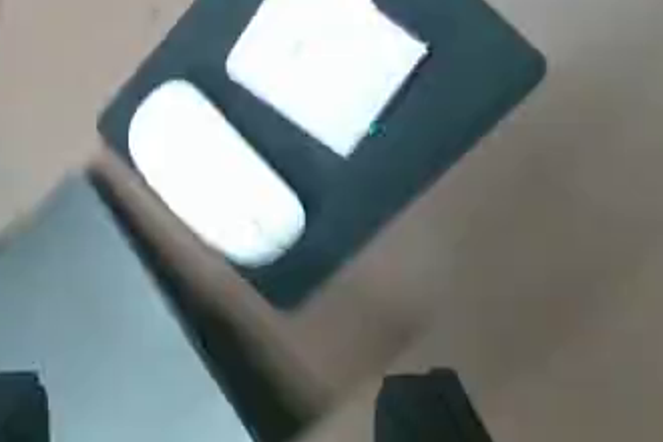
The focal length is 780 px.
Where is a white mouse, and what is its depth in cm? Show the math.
Location: (191, 157)
Endpoints: (141, 102), (282, 254)
Size in pixels = √((282 - 141)² + (254 - 102)²) = 207 px
Real size ≈ 11.8 cm
Distance = focal length × real size / size in pixels = 780 × 11.8 / 207 = 44.5 cm
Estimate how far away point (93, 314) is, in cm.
43.9
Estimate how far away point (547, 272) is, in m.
0.421
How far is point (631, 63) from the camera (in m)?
0.387
